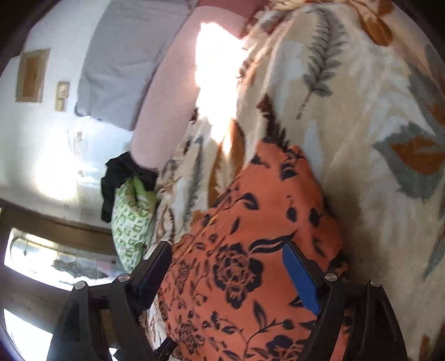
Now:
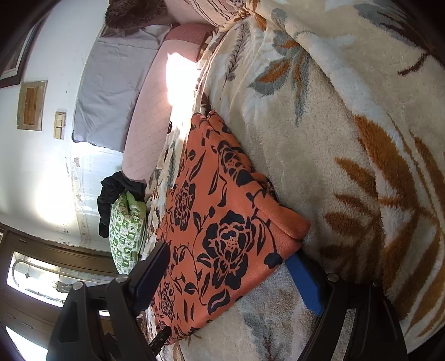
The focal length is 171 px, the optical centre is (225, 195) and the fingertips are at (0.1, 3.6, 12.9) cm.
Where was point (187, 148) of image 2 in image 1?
[240, 185]
